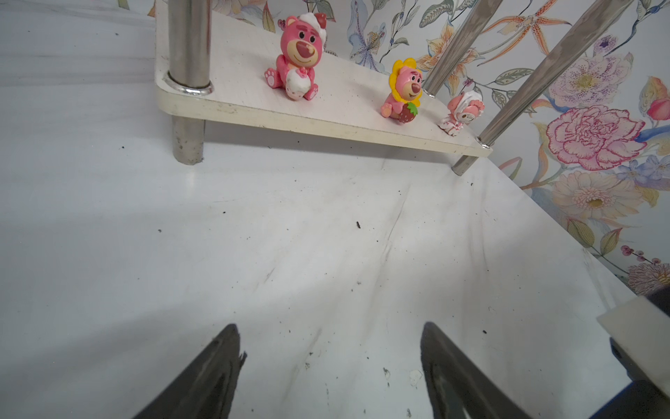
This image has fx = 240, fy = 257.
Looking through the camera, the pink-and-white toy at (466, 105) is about 13.2 inches away.
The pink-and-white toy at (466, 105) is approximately 1.7 inches in width.
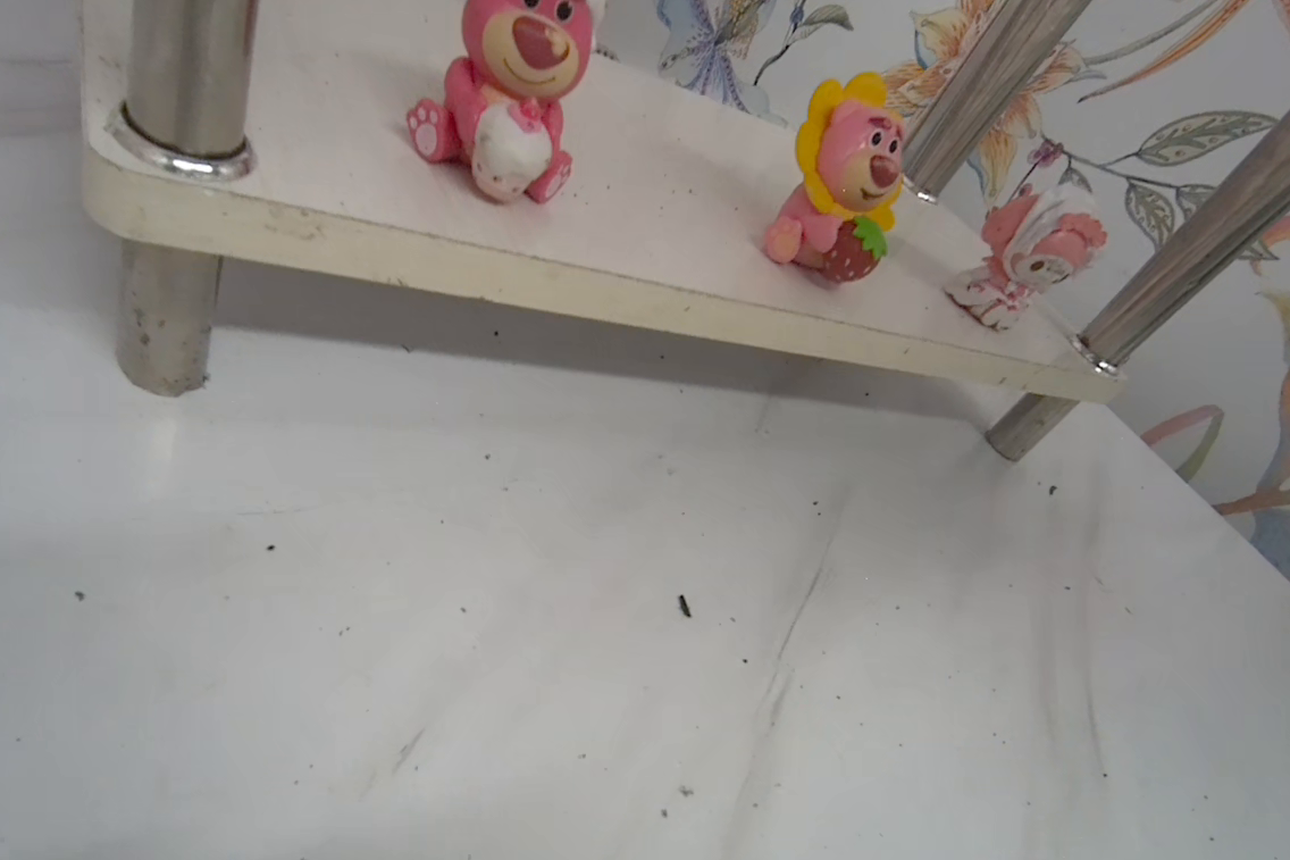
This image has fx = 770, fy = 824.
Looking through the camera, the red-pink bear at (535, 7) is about 8.0 inches away.
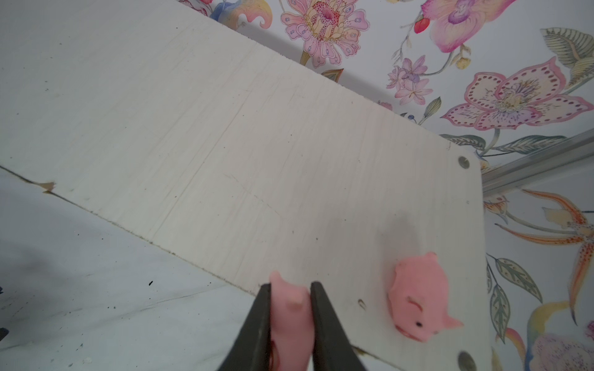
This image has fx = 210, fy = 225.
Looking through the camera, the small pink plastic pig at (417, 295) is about 4.9 inches away.
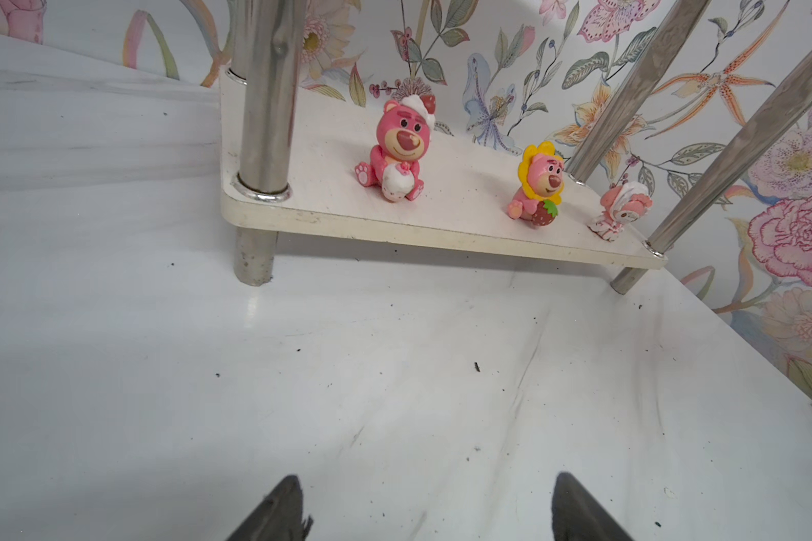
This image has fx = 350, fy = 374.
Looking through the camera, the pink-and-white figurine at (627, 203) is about 14.3 inches away.
